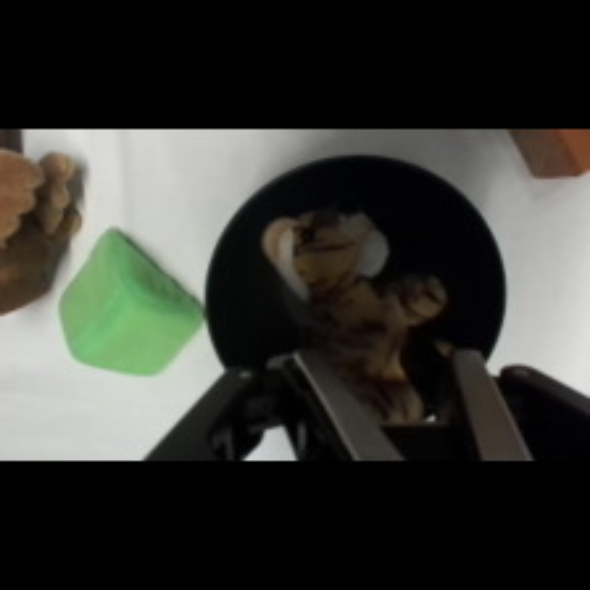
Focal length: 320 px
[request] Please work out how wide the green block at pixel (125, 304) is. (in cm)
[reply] Approximately 9.7cm
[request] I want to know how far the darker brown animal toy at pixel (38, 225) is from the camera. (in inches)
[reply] Approximately 8.8in
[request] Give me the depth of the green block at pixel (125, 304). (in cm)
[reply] Approximately 21.4cm
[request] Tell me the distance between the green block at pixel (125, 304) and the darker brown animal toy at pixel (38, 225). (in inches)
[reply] Approximately 3.4in
